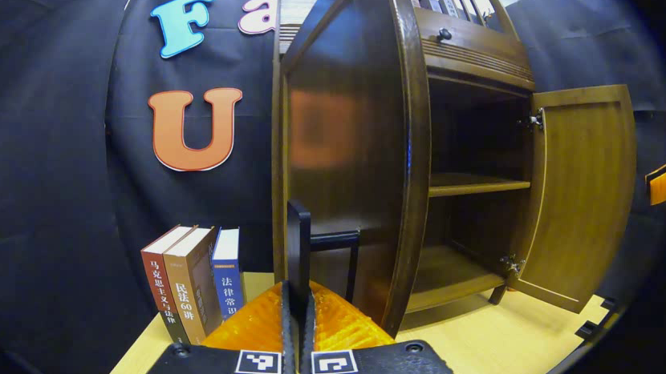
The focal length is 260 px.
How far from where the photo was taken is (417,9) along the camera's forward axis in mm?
329

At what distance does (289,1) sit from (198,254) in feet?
1.542

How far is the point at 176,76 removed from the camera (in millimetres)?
620

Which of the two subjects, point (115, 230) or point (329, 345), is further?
point (115, 230)

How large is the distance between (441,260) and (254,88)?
800mm

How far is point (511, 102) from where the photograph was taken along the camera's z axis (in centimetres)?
46.2

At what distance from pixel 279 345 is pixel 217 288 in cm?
30.1

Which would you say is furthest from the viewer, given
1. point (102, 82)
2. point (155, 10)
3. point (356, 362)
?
point (155, 10)

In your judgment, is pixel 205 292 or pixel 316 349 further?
pixel 205 292

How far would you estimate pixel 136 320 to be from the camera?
1.897 feet

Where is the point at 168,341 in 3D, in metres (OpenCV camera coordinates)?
(-0.300, 0.354, 0.334)

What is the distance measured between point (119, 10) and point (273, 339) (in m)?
1.028

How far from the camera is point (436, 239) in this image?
0.787 m

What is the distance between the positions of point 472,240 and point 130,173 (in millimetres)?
1058

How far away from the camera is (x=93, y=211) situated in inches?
18.70

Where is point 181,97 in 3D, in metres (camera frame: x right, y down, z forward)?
(-0.454, -0.308, 0.636)

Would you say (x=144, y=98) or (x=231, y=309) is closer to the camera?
(x=231, y=309)

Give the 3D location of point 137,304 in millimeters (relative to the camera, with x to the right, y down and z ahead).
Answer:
(-646, 486, 604)

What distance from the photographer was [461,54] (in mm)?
351

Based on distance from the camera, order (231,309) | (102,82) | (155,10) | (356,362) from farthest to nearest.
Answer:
(155,10), (102,82), (231,309), (356,362)

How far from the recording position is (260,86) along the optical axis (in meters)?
0.702

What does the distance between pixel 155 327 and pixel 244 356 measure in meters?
0.531

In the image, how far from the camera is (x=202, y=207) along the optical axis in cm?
70.7
